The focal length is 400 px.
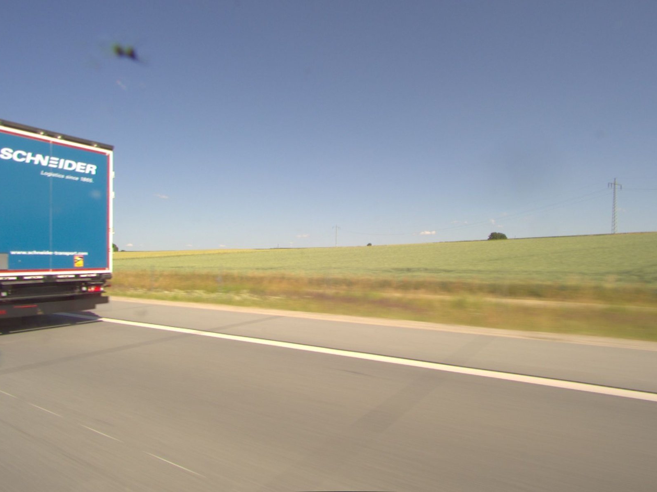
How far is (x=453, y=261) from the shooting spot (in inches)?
1663

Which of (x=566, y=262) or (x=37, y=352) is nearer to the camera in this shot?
(x=37, y=352)

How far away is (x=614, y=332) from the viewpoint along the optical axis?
347 inches

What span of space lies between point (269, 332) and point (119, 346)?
2.61 meters

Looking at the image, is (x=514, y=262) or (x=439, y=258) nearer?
(x=514, y=262)

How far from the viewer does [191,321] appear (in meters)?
9.55

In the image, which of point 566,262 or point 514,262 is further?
point 514,262

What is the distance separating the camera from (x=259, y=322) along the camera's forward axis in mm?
9293

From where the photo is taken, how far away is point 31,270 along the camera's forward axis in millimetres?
7182

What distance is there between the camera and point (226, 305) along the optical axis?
41.9 feet

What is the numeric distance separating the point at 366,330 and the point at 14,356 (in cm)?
588

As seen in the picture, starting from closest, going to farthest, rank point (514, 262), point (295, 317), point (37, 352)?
point (37, 352), point (295, 317), point (514, 262)

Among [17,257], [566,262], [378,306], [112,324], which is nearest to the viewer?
[17,257]

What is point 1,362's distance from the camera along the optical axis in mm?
6028

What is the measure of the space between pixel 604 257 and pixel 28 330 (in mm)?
49662

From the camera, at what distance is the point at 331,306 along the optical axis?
39.6ft

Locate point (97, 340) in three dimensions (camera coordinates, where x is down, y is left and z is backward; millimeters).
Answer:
(1649, 4173, -7439)

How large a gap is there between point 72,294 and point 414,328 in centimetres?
682

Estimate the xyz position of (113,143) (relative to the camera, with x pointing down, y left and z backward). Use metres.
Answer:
(-2.04, 4.43, -8.53)

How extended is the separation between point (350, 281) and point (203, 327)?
19.7 m

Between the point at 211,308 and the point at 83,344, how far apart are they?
4.77 meters

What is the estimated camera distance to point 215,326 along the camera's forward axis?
876cm

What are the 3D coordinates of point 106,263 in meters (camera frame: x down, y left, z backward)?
(0.34, 4.67, -8.66)
